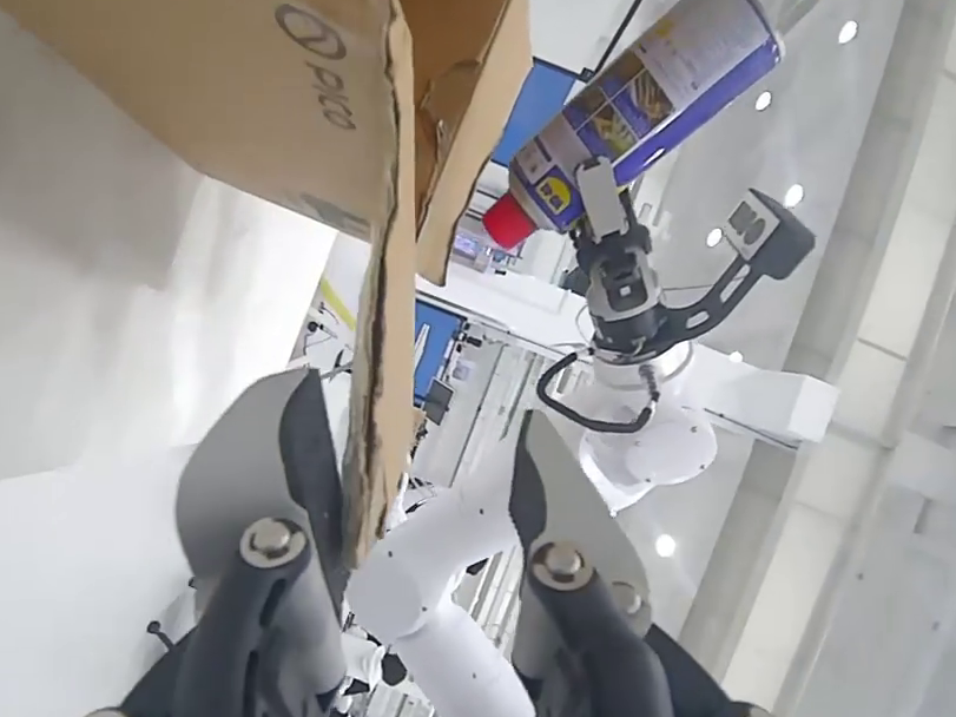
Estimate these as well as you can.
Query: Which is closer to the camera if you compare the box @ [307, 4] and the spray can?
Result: the box
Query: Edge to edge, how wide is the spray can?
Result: ~2.4 inches
